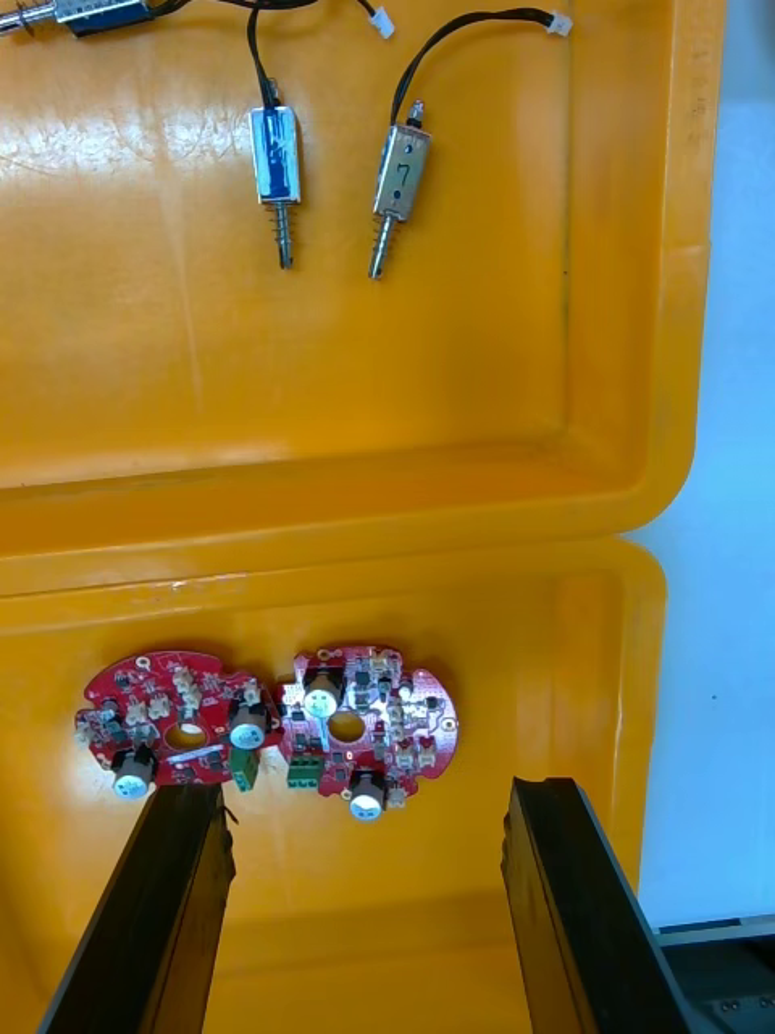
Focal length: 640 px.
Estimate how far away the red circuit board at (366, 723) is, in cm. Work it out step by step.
Physical size: about 8.4 cm
Edges: (284, 709), (455, 739)
Apparent size = sqrt((455 - 284)^2 + (739 - 709)^2) = 174 px
Distance from the camera = focal length * physical size / apparent size = 640 * 8.4 / 174 = 30.9 cm
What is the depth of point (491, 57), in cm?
22.6
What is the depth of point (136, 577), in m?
0.216
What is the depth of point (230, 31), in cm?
21.9
